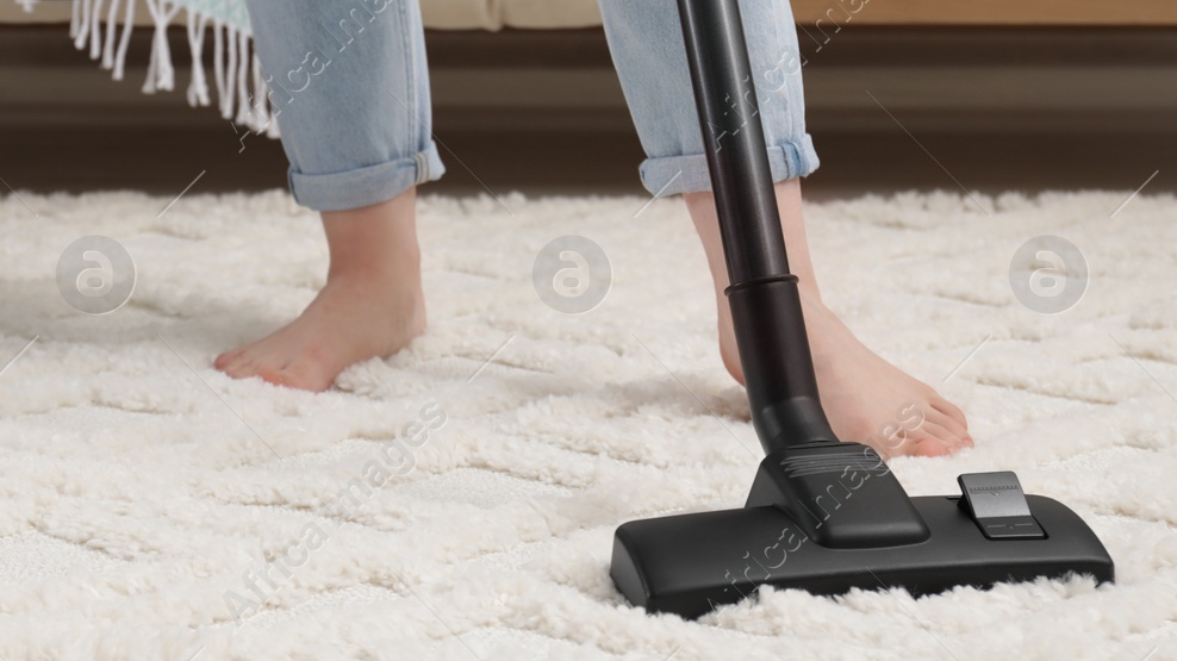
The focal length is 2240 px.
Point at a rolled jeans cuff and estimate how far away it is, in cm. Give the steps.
Position in the image: (702, 178)
Edge pixels: (640, 180), (816, 155)
Size in the image = √((816 - 640)² + (180 - 155)²) = 178 px
Physical size ≈ 10.6 cm
Depth = focal length · physical size / size in the image = 2240 · 10.6 / 178 = 133.4 cm
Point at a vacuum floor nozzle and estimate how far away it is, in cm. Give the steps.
Position in the image: (827, 571)
Edge pixels: (614, 566), (1094, 536)
Size in the image = √((1094 - 614)² + (566 - 536)²) = 481 px
Physical size ≈ 24.2 cm
Depth = focal length · physical size / size in the image = 2240 · 24.2 / 481 = 112.7 cm
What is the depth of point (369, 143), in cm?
152.1
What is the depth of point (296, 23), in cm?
151.9
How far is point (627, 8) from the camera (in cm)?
134.7
